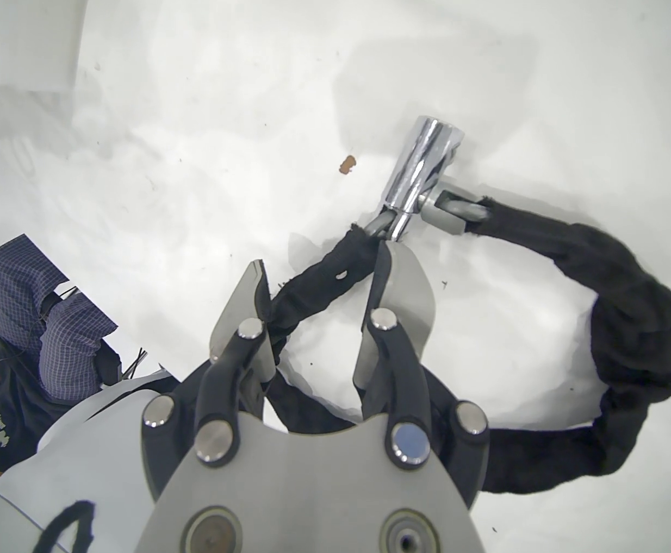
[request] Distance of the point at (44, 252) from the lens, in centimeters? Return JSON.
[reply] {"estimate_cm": 25.6}
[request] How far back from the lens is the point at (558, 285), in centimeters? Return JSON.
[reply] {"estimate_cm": 11.7}
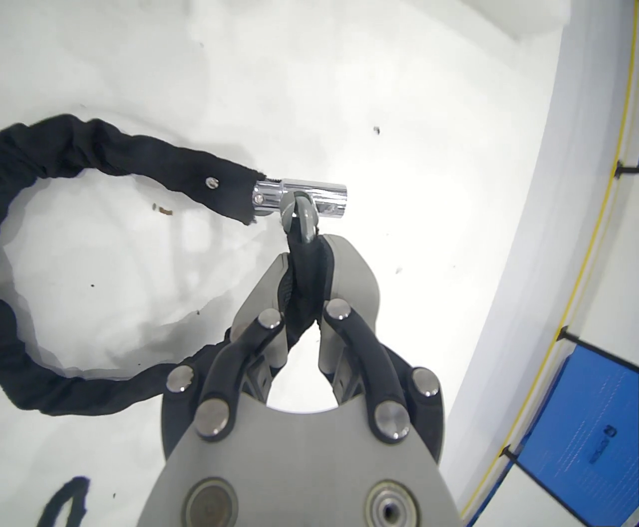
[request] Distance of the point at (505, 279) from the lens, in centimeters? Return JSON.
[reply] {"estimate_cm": 141.9}
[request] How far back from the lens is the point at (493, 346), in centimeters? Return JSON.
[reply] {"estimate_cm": 161.8}
